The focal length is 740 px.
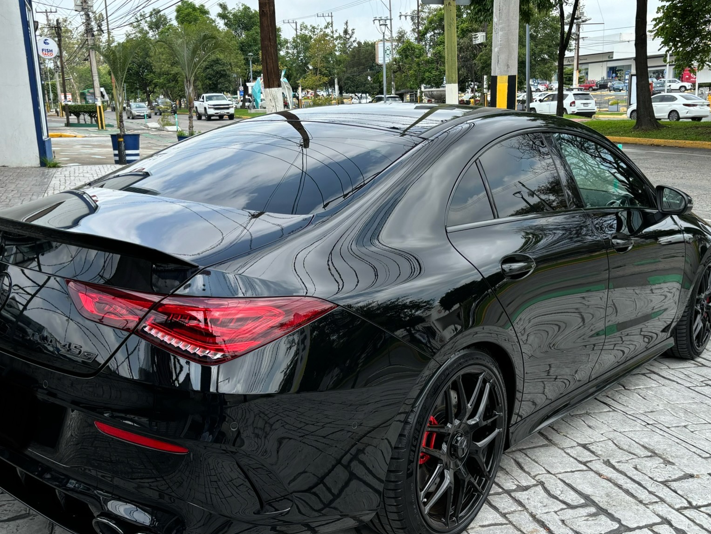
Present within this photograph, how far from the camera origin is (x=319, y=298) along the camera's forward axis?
7.03 ft

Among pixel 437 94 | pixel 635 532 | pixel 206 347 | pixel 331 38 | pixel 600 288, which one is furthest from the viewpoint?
pixel 331 38

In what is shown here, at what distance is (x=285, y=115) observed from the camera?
138 inches

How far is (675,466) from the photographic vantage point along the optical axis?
10.9 feet

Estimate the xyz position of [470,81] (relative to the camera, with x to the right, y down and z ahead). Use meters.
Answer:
(10.12, -16.35, 65.55)

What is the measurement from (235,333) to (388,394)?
1.86ft

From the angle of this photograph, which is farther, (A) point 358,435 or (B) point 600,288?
(B) point 600,288

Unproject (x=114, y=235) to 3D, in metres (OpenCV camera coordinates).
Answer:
(-0.72, -0.09, 2.19)

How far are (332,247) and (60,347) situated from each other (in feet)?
2.79

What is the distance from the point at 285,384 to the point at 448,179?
1.14 metres

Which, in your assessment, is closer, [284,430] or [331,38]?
[284,430]

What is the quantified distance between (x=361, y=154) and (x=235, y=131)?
87 centimetres

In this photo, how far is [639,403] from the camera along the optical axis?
13.1 ft

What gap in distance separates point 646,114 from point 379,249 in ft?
80.7

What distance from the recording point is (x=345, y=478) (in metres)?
2.23

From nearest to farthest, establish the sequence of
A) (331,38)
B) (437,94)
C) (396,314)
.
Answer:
(396,314), (437,94), (331,38)

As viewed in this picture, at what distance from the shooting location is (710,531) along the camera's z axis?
284 cm

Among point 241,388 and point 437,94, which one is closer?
point 241,388

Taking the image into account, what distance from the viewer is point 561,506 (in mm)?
2978

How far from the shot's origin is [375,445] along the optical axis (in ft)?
7.51

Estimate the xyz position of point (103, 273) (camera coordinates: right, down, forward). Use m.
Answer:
(-0.71, 0.02, 2.08)

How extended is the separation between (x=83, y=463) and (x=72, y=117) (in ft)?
218

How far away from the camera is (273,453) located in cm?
206
